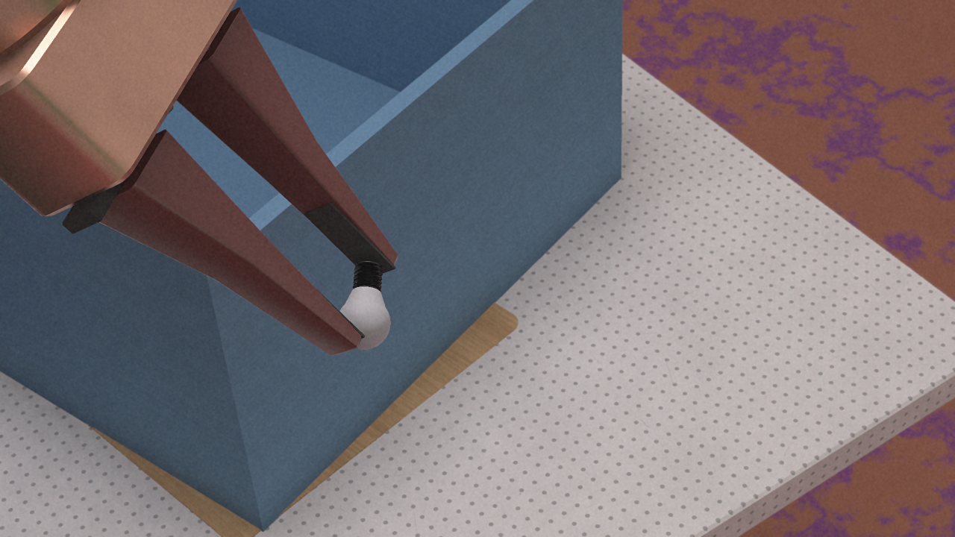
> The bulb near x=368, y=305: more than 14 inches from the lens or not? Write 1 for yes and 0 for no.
1
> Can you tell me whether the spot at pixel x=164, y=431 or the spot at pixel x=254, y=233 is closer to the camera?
spot at pixel x=254, y=233
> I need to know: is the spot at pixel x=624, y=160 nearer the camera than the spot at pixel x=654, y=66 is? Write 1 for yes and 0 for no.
1
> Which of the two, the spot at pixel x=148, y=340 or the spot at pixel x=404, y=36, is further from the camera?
spot at pixel x=404, y=36
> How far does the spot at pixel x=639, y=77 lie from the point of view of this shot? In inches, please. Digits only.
54.2
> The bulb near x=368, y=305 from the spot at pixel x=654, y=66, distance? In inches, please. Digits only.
84.8
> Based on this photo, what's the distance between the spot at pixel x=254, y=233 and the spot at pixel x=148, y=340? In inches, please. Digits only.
14.7
